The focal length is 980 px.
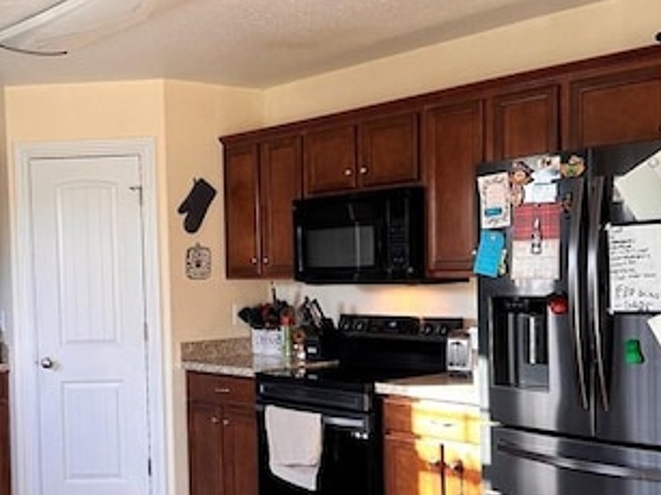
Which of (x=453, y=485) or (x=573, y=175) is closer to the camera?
(x=573, y=175)

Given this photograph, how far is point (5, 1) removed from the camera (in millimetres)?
3594

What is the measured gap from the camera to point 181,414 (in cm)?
519

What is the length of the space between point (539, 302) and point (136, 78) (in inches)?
109

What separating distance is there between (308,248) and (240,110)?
3.61ft

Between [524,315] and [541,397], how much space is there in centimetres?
27

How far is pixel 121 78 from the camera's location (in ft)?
16.9

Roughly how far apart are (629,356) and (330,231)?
2039 millimetres

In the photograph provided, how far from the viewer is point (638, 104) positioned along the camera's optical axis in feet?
12.0

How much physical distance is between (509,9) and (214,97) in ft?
6.17

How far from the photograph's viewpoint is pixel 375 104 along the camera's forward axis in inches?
190

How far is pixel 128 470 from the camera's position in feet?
16.9

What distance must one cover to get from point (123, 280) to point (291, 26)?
5.76 feet

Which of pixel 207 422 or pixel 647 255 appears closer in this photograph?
pixel 647 255

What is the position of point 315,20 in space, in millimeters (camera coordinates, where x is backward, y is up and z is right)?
(-4154, 941, -71)

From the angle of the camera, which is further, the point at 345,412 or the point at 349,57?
the point at 349,57

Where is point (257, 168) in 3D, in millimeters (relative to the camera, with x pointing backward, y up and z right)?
(-5255, 418, -396)

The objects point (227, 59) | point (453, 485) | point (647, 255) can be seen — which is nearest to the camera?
point (647, 255)

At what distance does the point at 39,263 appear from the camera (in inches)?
203

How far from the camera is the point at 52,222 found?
5.17m

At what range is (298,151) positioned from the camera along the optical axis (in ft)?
16.5

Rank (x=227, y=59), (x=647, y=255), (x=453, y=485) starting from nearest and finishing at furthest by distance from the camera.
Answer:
(x=647, y=255) < (x=453, y=485) < (x=227, y=59)

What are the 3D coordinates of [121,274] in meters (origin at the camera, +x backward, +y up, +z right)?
(-5.21, -0.14, -1.13)
